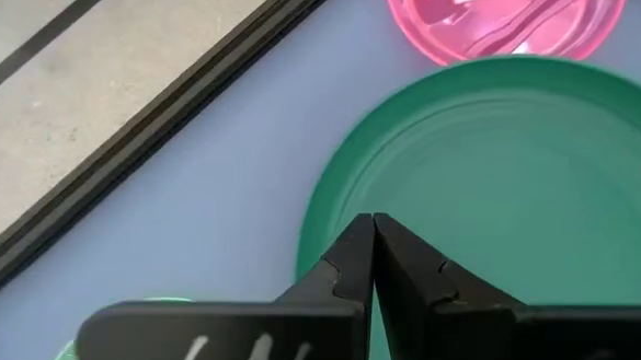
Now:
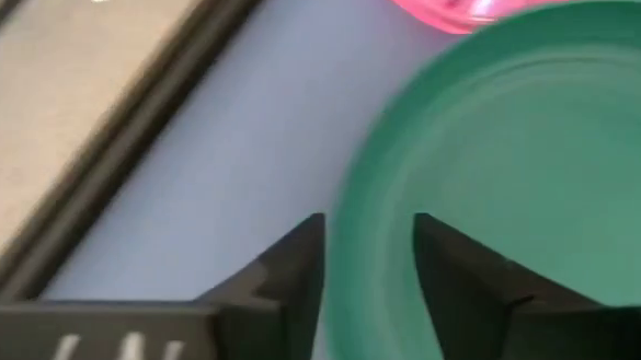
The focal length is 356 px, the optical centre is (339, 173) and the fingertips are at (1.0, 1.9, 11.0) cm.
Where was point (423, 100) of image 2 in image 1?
[396, 114]
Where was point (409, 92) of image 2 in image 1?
[385, 106]
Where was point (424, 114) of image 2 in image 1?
[396, 126]
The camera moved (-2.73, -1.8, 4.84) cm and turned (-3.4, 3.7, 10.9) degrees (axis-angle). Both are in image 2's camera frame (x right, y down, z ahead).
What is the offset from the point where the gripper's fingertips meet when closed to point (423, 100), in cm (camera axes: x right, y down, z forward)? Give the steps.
Match in image 1: (396, 114)
Lens distortion: small
Without the rotation = (396, 114) rotated by (3.4, -3.7, -10.9) degrees = (359, 85)
Disparity in x = 359 − 423 = -64 px
Pixels from centre = 359 − 339 = 20 px
Depth = (focal length × move right − pixels from centre × move ahead) / disparity = (356 × (-2.73) − 20 × 4.84) / (-64) = (-971.88 − 96.8) / (-64) = -1068.68 / (-64) = 16.7 cm
Right of the camera = (x − centre x) × depth / focal length = (423 − 339) × 16.7 / 356 = 3.9 cm
Down from the camera = (y − centre y) × depth / focal length = (100 − 173) × 16.7 / 356 = -3.4 cm
From the fingertips = (right, down, depth) − fingertips = (3.9, -3.4, 16.7) − (1.0, 1.9, 11.0) = (2.9, -5.3, 5.7) cm
Is that point where the fingertips would close? no
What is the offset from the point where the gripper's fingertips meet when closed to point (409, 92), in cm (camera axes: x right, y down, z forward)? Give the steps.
Match in image 1: (385, 106)
Lens distortion: small
Without the rotation = (385, 106) rotated by (3.4, -3.7, -10.9) degrees = (347, 79)
Disparity in x = 347 − 409 = -62 px
Pixels from centre = 347 − 339 = 8 px
Depth = (focal length × move right − pixels from centre × move ahead) / disparity = (356 × (-2.73) − 8 × 4.84) / (-62) = (-971.88 − 38.72) / (-62) = -1010.6 / (-62) = 16.3 cm
Right of the camera = (x − centre x) × depth / focal length = (409 − 339) × 16.3 / 356 = 3.2 cm
Down from the camera = (y − centre y) × depth / focal length = (92 − 173) × 16.3 / 356 = -3.7 cm
From the fingertips = (right, down, depth) − fingertips = (3.2, -3.7, 16.3) − (1.0, 1.9, 11.0) = (2.2, -5.6, 5.3) cm
Is that point where the fingertips would close? no
